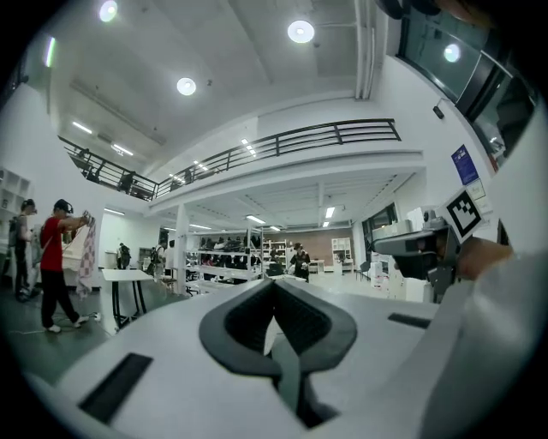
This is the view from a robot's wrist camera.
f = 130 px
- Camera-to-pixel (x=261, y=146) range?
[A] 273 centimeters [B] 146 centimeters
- A
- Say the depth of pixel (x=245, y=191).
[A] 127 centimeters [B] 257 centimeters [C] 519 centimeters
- B
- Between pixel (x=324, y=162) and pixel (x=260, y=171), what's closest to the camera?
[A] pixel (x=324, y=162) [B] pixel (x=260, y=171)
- A
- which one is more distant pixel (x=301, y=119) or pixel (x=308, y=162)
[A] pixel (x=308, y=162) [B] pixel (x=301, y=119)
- B
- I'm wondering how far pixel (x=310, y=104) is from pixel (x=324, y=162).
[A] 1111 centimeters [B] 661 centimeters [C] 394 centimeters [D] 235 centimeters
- D
